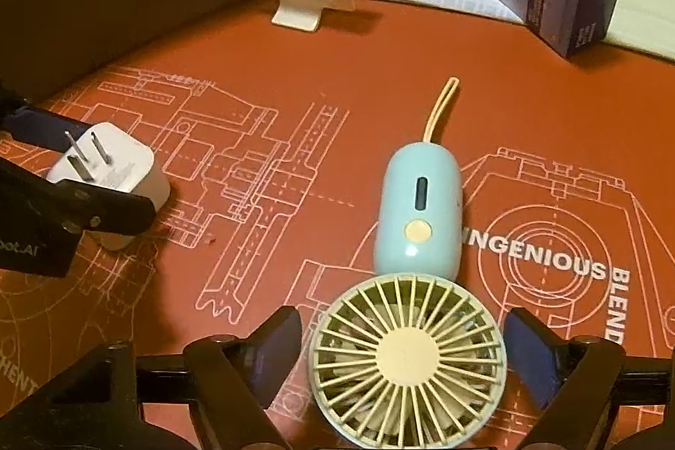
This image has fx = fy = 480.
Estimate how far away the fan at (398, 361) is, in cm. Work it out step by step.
True size ≈ 5.4 cm
Endpoints: (308, 361), (505, 361)
Size in the image = 505 − 308 = 197 px
Distance = focal length × true size ÷ size in the image = 480 × 5.4 ÷ 197 = 13.2 cm
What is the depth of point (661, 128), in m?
0.249
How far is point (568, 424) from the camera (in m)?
0.066
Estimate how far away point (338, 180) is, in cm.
22.6
